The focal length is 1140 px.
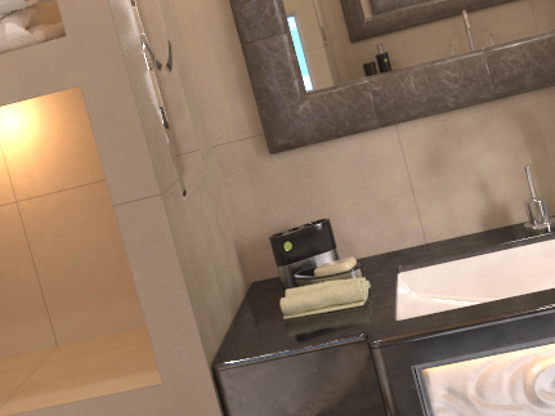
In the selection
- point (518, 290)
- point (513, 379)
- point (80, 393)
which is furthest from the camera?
point (518, 290)

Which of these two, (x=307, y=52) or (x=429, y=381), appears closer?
(x=429, y=381)

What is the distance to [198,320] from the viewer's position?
5.97 ft

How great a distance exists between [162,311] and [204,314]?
0.28ft

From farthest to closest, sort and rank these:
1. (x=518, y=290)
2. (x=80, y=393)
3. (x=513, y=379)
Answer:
(x=518, y=290) → (x=80, y=393) → (x=513, y=379)

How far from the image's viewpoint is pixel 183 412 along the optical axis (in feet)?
6.01

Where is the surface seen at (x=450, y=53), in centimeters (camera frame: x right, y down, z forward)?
(32, -29, 214)

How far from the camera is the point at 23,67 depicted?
1748 mm

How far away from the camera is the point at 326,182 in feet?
7.34

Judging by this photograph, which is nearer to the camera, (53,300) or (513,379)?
(513,379)

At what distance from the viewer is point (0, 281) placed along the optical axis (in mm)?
2224

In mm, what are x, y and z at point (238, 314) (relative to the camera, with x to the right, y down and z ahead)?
(-70, 191, 2070)

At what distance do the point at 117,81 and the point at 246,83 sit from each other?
52cm

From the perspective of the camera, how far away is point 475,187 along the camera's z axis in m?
2.21

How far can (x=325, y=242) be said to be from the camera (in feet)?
7.10

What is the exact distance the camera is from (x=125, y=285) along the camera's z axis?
2.20 meters

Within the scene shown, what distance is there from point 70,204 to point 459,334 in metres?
0.83

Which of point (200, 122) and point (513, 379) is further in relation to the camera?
point (200, 122)

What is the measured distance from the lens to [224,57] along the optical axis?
2.21m

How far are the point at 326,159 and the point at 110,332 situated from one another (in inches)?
21.2

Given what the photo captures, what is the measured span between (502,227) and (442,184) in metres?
0.14

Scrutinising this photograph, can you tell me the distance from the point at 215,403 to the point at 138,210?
33cm

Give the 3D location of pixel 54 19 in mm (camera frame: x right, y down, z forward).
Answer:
(-418, -352, 2108)
